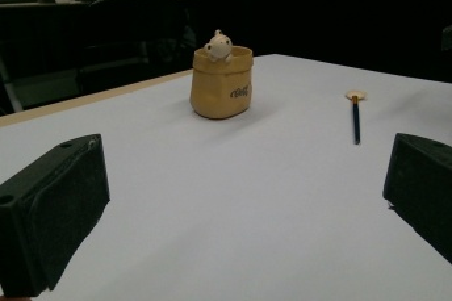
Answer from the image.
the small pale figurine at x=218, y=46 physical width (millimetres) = 30
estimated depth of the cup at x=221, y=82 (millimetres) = 344
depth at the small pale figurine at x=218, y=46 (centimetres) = 31.8
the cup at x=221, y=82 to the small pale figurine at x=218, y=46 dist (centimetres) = 4.3
